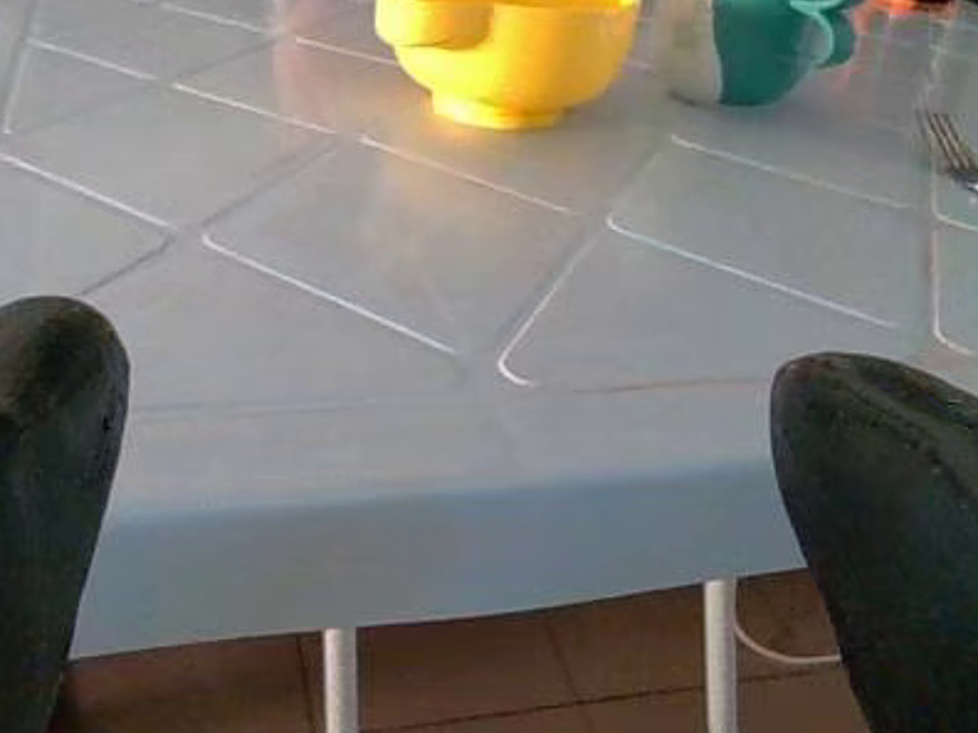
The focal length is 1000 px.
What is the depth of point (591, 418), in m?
0.242
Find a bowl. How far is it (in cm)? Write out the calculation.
Location: (509, 40)
Edges: (386, 43), (631, 43)
Apparent size = 631 − 386 = 245 px
Physical size ≈ 10.1 cm
Depth = focal length × physical size / apparent size = 1000 × 10.1 / 245 = 41.2 cm
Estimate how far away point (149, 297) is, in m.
0.279
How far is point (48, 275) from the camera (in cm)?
28.7
